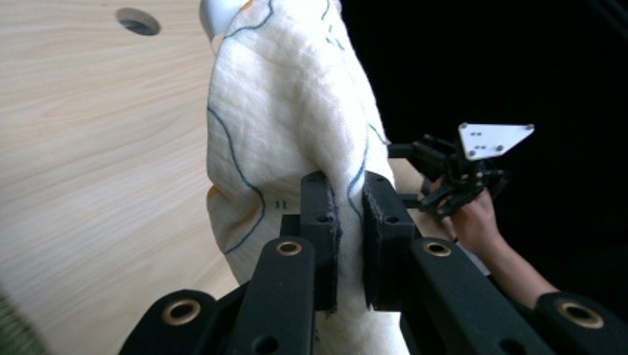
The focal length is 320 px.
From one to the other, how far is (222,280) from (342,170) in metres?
0.233

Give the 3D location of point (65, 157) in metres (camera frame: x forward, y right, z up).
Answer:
(0.267, -0.208, 0.017)

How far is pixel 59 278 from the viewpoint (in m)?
0.224

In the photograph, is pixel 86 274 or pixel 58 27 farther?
pixel 58 27

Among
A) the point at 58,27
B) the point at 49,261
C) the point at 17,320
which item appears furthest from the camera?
the point at 58,27

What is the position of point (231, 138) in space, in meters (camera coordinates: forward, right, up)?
(0.105, -0.027, 0.013)

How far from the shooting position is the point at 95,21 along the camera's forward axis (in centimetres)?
35.5

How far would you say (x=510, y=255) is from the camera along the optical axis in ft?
1.428

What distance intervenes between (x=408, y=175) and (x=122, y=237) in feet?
1.389

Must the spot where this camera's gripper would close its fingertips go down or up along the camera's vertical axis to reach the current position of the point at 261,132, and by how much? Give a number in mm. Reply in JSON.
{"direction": "up", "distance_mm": 22}

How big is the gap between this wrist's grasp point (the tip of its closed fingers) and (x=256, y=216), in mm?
35

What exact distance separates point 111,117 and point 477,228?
0.457 metres

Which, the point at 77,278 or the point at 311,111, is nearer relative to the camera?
the point at 311,111

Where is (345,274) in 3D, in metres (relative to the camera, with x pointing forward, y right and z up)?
(0.088, 0.009, -0.027)

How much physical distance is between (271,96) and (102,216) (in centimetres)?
23.0

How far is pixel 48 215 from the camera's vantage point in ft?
0.786

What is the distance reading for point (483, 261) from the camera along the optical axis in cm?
44.7

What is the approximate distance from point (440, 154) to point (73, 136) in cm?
42.0

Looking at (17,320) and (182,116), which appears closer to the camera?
(17,320)

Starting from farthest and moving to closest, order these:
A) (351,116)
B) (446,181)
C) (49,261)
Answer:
1. (446,181)
2. (49,261)
3. (351,116)

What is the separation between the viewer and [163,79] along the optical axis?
1.204 feet

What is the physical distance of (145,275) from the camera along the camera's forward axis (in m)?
0.253

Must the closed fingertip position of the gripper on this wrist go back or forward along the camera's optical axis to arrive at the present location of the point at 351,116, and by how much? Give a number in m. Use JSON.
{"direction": "back", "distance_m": 0.022}

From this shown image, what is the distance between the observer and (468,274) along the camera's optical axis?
0.062 m

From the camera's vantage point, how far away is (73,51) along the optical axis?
322mm

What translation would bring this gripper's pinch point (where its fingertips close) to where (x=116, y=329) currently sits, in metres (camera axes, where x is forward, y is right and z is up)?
(0.113, -0.150, -0.100)
